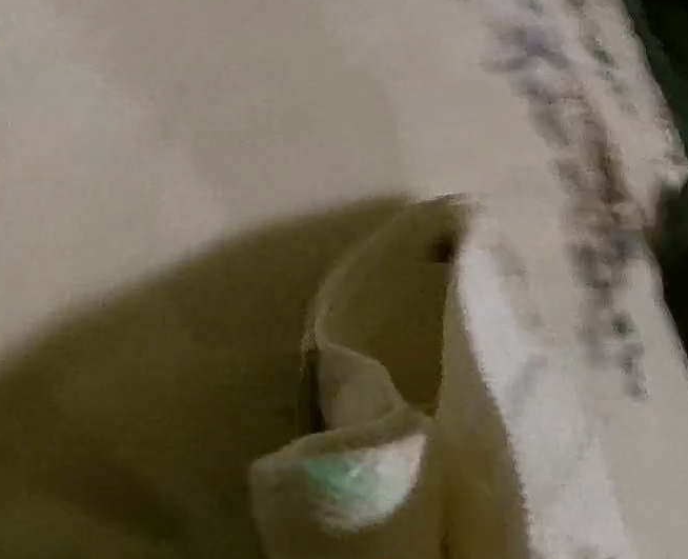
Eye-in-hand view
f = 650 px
Depth of the spot at pixel (42,104) from the viewer? A rough figure will do. Write numbers in words.
eleven centimetres
Depth of the spot at pixel (84,137) from the viewer? A rough figure will do. Write numbers in words.
eleven centimetres
Depth of the spot at pixel (22,124) from the viewer? A rough figure will do. Write numbers in words.
eleven centimetres
